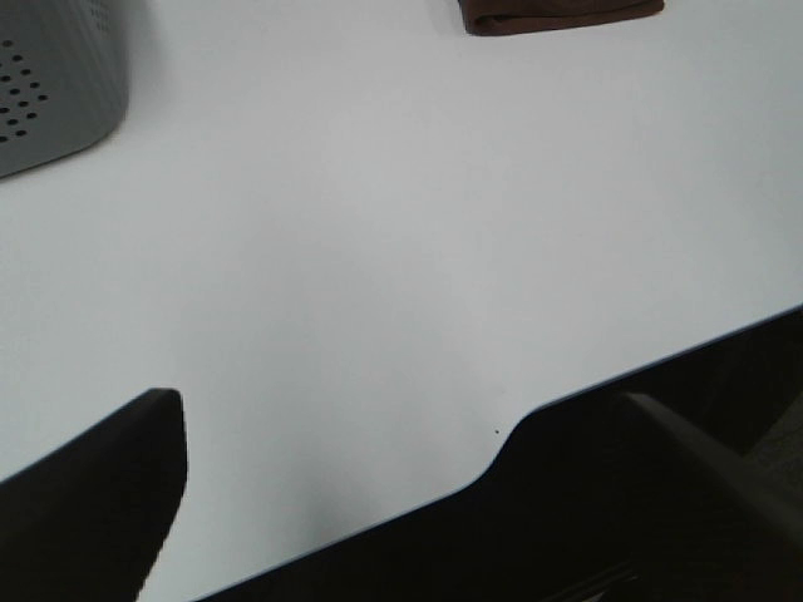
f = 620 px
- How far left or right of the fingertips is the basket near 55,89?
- Left 18.8 cm.
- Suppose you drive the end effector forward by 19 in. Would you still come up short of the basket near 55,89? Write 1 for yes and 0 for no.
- 0
